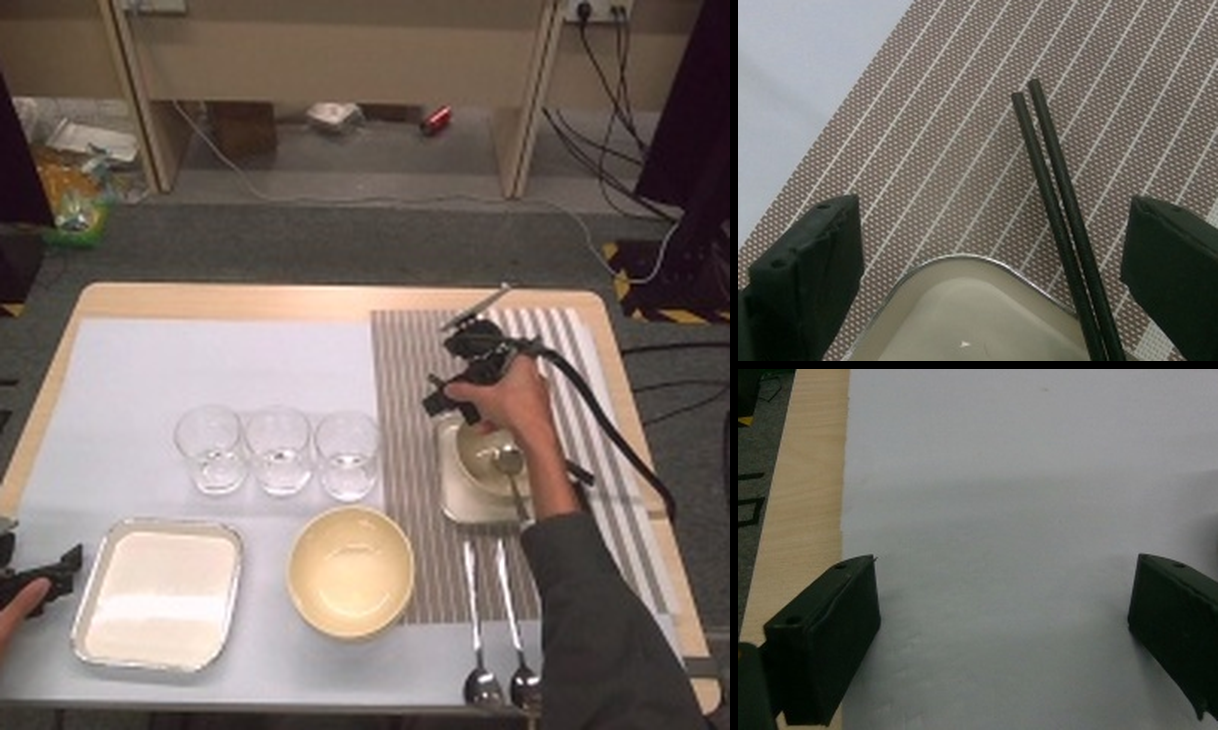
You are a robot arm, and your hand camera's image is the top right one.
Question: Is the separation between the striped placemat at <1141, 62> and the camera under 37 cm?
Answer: Yes.

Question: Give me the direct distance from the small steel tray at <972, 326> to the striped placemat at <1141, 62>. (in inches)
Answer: My estimate is 5.1 in.

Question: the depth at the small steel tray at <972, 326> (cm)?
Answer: 14.0 cm, roughly.

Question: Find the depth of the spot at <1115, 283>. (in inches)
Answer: Around 5.7 in.

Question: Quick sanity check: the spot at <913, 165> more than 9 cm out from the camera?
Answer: Yes.

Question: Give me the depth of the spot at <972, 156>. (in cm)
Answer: Looks like 15.4 cm.

